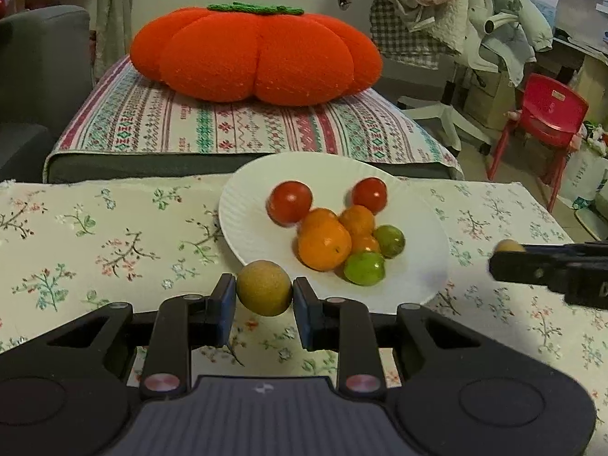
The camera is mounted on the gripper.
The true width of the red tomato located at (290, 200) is 37 millimeters.
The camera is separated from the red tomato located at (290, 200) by 296 millimeters.
